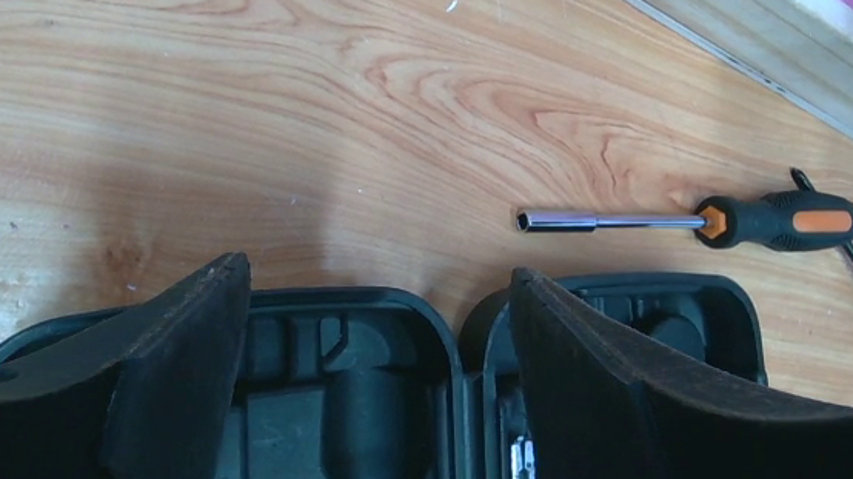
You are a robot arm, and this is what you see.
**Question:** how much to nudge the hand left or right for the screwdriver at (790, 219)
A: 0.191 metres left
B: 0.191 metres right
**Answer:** B

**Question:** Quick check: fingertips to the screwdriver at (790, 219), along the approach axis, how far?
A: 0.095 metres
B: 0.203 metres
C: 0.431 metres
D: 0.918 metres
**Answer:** A

